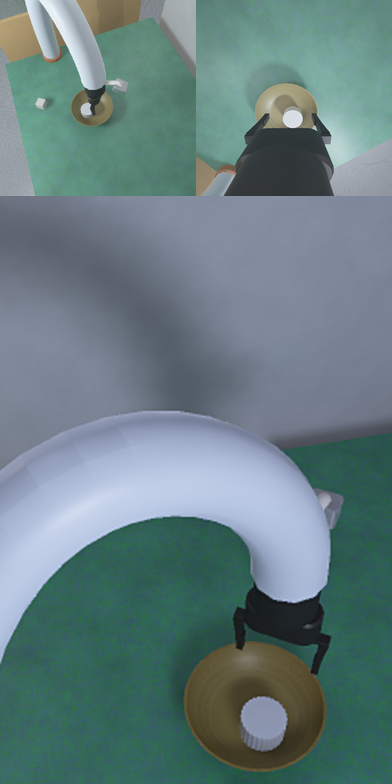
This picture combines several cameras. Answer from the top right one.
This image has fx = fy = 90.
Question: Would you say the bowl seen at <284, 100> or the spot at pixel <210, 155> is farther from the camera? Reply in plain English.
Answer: The spot at pixel <210, 155>, by depth.

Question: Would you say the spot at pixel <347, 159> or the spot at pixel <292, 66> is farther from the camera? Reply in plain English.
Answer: The spot at pixel <347, 159>, by depth.

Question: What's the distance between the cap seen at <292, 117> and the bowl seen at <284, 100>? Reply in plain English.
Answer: That's roughly 54 millimetres.

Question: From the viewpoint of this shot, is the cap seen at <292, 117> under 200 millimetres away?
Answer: No

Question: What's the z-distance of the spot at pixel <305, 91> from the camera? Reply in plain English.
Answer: Roughly 223 millimetres.

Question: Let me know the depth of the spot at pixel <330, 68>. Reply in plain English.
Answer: The depth is 240 millimetres.

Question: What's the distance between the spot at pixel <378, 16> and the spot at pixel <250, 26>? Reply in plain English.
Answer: About 304 millimetres apart.

